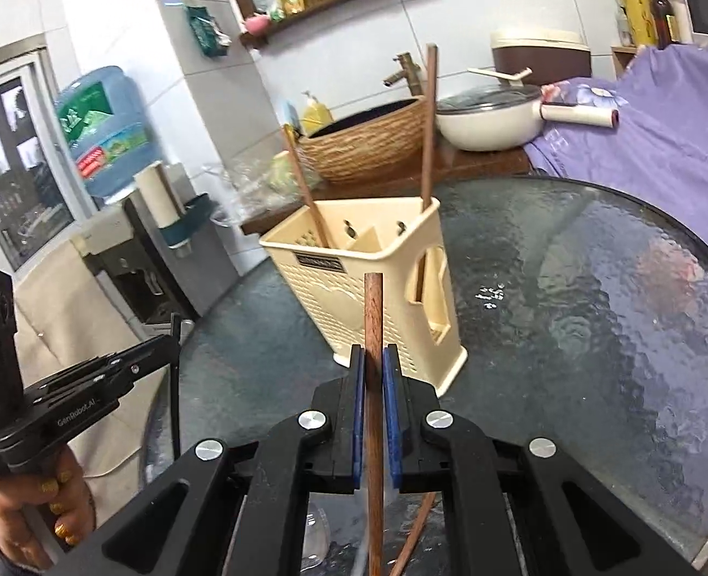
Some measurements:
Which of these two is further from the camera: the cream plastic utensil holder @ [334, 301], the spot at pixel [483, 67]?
the spot at pixel [483, 67]

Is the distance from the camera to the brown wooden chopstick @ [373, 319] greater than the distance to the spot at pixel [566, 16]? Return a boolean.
false

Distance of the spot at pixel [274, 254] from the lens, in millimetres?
around 276 mm

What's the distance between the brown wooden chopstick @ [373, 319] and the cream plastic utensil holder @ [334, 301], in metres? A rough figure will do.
around 0.13 m

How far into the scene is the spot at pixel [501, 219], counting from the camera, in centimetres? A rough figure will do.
around 46 cm

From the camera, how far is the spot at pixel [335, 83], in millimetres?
around 1030 mm

